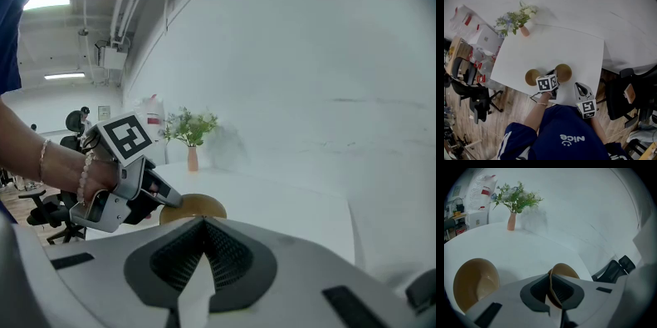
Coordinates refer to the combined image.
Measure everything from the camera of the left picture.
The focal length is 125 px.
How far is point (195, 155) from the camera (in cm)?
66.6
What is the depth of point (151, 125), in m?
1.164
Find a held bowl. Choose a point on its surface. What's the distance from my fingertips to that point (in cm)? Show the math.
Where the fingertips would meet: pixel (197, 216), depth ≈ 10.7 cm
Held bowl: pixel (190, 205), depth ≈ 23.9 cm
Forward = object depth - fingertip depth = 23.9 - 10.7 = 13.2 cm
Right of the fingertips ≈ -2.2 cm
Down from the fingertips ≈ 4.3 cm
Distance = √(forward² + right² + down²) = √(13.2² + (-2.2)² + 4.3²) = 14.1 cm
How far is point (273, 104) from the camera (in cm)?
42.2
